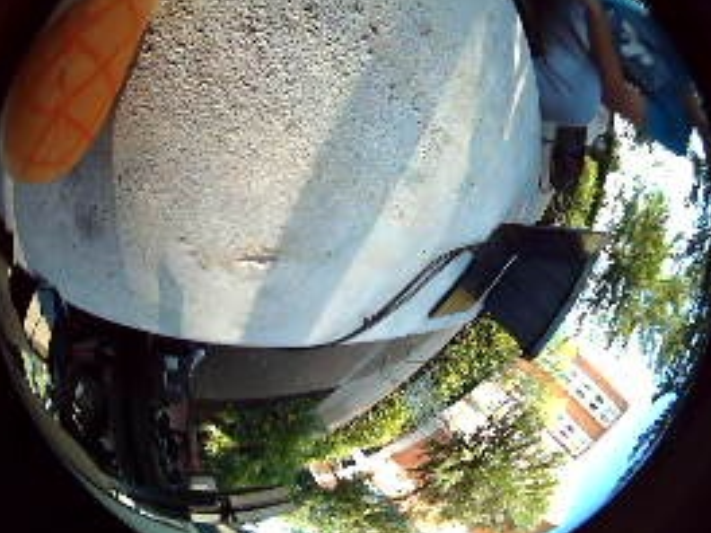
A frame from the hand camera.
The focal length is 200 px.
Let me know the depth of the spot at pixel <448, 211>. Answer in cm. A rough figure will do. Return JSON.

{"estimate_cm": 23}

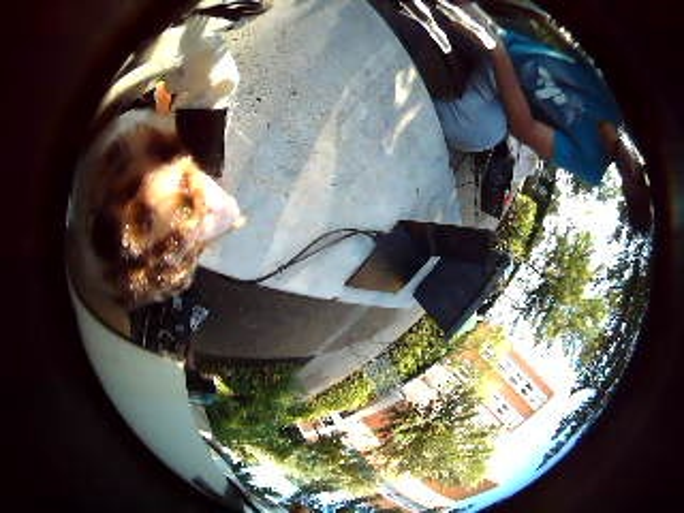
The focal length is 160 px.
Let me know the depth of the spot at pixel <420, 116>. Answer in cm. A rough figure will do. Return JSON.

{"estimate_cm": 30}

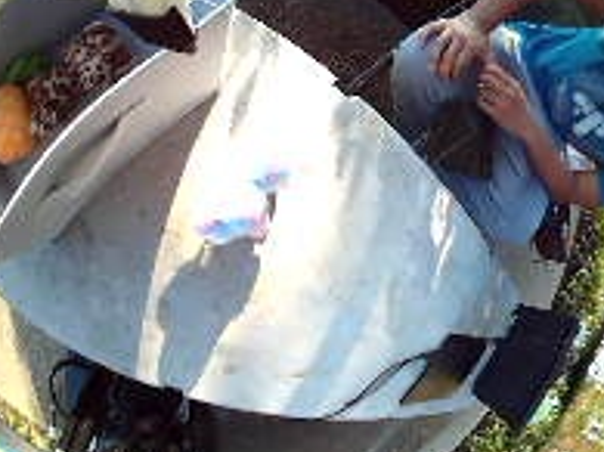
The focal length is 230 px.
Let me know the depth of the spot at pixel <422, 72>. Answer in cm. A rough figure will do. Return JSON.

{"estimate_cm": 38}

